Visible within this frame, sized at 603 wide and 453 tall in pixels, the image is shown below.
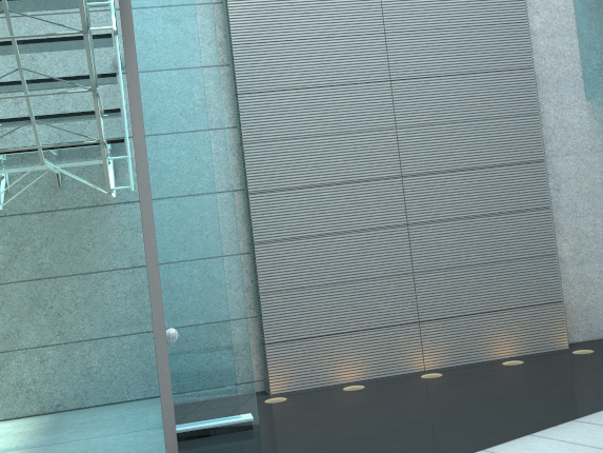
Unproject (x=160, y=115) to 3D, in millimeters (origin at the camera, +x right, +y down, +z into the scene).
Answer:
(-605, -477, 4000)

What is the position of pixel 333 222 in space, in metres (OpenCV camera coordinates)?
(0.20, -0.02, 5.87)

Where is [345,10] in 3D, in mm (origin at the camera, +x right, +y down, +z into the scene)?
(283, -1385, 5892)

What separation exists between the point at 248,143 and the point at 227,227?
1.81m

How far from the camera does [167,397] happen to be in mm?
2219

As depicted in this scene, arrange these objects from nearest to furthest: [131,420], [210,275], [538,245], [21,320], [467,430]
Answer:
[210,275] → [467,430] → [131,420] → [21,320] → [538,245]

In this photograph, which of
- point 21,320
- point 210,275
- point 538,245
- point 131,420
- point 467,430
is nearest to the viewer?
point 210,275

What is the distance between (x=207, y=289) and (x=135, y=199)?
1.96 meters

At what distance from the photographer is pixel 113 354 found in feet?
19.1

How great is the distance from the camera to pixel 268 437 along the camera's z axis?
4742 mm

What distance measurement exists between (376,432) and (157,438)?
1.10 m

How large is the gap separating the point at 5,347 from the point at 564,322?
11.6ft

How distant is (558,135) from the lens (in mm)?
6327

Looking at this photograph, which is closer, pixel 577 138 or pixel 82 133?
pixel 82 133

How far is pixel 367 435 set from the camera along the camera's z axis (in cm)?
454

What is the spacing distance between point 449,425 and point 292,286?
1.61 metres

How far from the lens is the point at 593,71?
20.4ft

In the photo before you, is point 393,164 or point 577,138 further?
point 577,138

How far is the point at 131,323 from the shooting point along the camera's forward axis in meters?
5.83

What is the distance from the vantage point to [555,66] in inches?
249

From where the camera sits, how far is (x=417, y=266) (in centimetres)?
597

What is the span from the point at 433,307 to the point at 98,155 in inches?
90.2

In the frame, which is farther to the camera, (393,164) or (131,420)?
(393,164)
